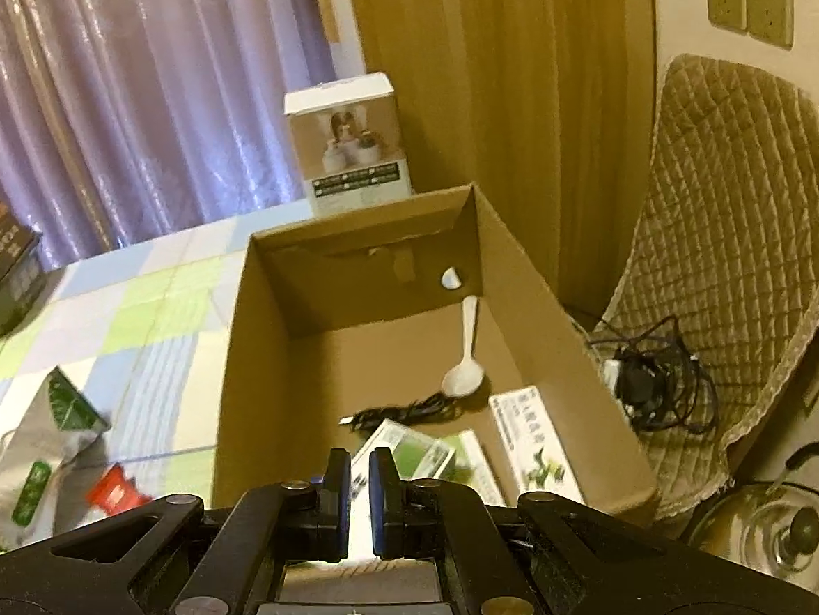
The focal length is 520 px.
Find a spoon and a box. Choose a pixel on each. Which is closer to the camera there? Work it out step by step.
Spoon: at (461, 382), depth ≈ 42.7 cm
Box: at (345, 130), depth ≈ 59.0 cm
Compare the depths: 42.7 < 59.0
Closer: spoon
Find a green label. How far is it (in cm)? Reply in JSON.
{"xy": [40, 473], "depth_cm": 38.5}
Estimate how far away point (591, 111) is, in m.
0.75
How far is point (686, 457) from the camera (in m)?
0.67
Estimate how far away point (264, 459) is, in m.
0.36
